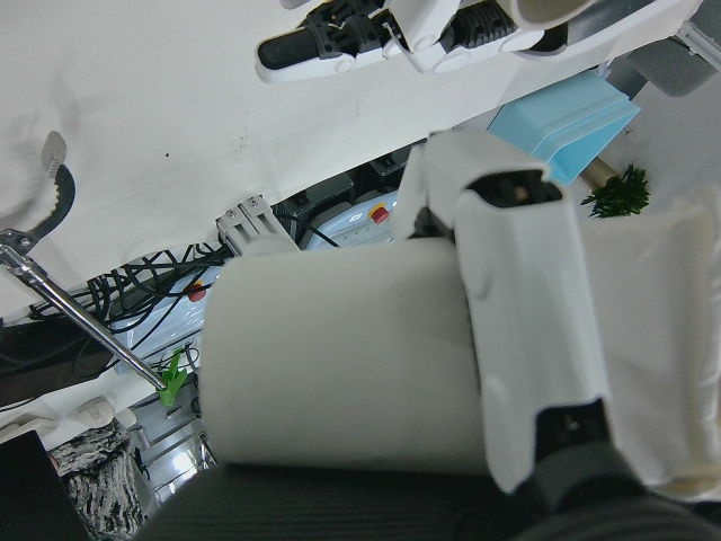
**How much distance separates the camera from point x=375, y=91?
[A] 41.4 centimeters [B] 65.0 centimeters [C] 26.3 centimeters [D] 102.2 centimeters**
B

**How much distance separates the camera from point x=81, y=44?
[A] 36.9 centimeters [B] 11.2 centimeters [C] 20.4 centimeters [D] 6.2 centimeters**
A

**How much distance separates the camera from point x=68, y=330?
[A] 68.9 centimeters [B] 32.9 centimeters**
A

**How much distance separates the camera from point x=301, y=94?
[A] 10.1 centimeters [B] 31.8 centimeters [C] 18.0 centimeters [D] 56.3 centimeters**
D

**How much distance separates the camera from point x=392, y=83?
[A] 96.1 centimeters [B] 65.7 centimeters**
B

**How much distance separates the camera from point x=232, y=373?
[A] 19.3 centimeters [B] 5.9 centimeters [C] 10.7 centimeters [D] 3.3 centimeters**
C

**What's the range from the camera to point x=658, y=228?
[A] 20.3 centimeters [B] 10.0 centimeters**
B

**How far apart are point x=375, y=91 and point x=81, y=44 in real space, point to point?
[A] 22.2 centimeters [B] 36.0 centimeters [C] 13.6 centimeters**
B

